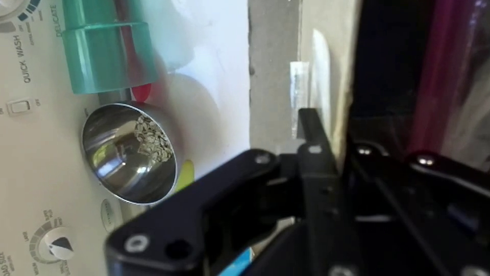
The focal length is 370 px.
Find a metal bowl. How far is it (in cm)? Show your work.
Position in the image: (139, 178)
Endpoints: (85, 158), (179, 148)
Span in pixels = √((179 - 85)² + (158 - 148)²) = 95 px
Actual span ≈ 10.6 cm
Distance = focal length · actual span / span in pixels = 370 · 10.6 / 95 = 41.3 cm
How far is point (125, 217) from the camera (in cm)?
49.9
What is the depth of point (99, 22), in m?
0.354
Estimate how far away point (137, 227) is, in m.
0.090
